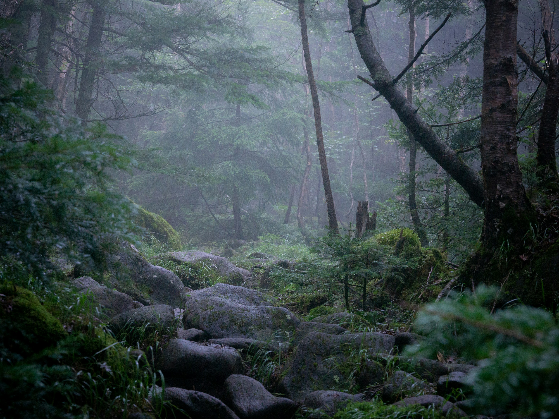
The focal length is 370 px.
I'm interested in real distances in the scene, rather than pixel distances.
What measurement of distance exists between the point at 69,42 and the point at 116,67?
10.1 feet

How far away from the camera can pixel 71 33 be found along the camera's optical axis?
1189 cm

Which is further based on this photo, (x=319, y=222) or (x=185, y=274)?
(x=319, y=222)

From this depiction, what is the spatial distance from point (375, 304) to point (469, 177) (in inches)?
99.7

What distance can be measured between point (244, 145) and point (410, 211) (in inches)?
460

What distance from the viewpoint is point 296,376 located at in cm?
393

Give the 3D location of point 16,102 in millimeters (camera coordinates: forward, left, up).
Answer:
(2125, 1583, 647)

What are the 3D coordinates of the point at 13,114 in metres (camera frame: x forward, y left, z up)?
(2.14, 1.62, 0.58)

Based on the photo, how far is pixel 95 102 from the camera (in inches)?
794

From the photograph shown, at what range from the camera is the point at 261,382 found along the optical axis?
4030mm

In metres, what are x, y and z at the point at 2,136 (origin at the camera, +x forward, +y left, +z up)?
(2.24, 1.76, 0.46)

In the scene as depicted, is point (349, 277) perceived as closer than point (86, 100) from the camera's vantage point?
Yes

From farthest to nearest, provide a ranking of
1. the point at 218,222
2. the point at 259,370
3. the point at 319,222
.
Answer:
the point at 319,222 → the point at 218,222 → the point at 259,370

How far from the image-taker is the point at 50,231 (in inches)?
83.4

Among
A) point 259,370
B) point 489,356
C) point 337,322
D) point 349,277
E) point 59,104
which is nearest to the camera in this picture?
point 489,356

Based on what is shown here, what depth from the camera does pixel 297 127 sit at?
72.8 ft

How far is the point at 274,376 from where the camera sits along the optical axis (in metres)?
4.15

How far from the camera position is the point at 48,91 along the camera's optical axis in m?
2.32

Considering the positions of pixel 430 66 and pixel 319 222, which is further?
pixel 319 222

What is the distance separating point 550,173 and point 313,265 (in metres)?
3.78

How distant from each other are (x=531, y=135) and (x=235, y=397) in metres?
5.97

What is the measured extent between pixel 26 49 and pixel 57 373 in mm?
10598

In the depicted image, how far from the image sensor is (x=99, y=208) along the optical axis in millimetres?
2105
